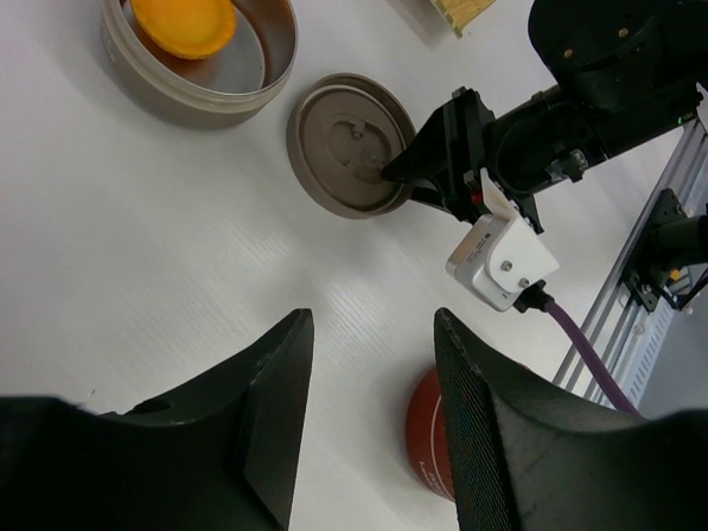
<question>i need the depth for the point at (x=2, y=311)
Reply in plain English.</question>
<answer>I'd say 0.250 m.</answer>
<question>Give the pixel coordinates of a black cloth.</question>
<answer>I'd need a view that shows the black cloth, and this one doesn't.</answer>
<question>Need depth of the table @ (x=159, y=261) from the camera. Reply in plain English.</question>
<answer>Roughly 0.294 m.</answer>
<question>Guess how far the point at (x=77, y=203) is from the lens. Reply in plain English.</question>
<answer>That's 0.274 m.</answer>
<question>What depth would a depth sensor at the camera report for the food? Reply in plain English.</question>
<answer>Roughly 0.291 m.</answer>
